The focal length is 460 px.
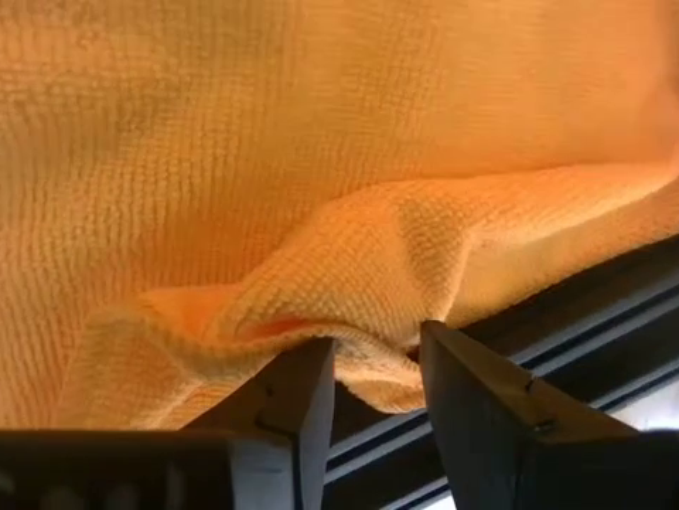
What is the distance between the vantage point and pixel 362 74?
3.54 inches

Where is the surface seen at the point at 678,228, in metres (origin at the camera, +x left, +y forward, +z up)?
(-0.103, 0.139, 0.008)

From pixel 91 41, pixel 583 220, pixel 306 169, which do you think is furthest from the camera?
pixel 583 220

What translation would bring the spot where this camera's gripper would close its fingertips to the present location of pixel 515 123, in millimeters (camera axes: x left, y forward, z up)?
(-33, 2, 51)

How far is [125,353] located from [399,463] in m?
0.112

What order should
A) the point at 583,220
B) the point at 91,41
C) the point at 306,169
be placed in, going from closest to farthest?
the point at 91,41
the point at 306,169
the point at 583,220

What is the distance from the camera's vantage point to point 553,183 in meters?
0.115

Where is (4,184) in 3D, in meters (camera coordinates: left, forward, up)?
(0.058, 0.079, 0.012)

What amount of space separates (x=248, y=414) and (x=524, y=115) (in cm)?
9.2

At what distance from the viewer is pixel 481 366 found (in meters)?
0.079

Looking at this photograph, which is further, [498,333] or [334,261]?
[498,333]

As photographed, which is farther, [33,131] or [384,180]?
[384,180]

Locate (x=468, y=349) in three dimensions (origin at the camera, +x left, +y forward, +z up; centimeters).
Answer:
(-2.4, 8.7, -1.8)

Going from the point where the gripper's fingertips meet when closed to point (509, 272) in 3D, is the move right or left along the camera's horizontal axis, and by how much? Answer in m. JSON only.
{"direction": "right", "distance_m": 0.039}

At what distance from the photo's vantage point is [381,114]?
0.315 feet

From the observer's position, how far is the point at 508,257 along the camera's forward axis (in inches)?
4.94

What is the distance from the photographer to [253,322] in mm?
98

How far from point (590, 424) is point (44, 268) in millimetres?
96

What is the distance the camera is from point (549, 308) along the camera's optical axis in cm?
13.8

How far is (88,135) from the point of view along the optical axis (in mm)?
79

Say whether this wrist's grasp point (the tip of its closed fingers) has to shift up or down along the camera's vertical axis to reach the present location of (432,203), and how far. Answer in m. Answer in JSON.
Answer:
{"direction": "up", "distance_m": 0.031}

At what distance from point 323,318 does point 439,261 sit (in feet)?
0.100

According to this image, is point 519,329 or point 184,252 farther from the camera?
point 519,329

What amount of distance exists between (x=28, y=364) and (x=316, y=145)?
0.260 feet

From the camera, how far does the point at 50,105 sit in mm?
74

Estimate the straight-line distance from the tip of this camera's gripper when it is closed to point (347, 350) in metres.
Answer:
0.009

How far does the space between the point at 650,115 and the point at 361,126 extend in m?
0.081
